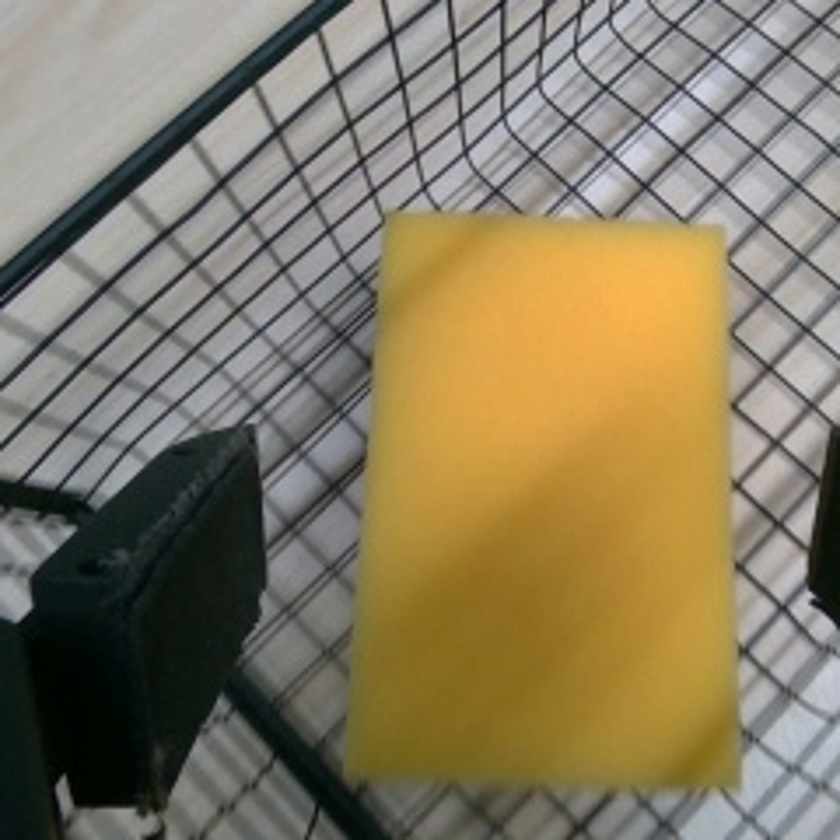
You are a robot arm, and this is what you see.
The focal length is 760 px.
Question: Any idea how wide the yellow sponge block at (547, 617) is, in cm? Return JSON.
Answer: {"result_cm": 6.5}

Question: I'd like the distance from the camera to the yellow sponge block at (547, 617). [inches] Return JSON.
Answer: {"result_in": 5.3}

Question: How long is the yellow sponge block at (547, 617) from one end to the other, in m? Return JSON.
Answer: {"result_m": 0.102}

